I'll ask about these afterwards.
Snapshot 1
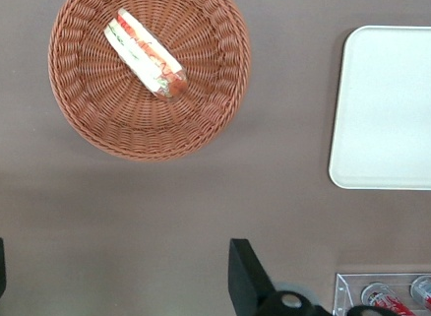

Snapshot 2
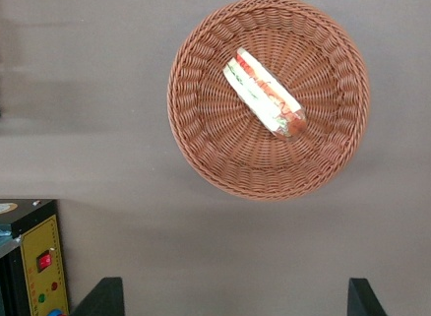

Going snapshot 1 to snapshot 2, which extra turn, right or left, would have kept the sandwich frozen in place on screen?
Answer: Right.
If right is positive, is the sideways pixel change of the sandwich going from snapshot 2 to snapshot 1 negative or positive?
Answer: Negative.
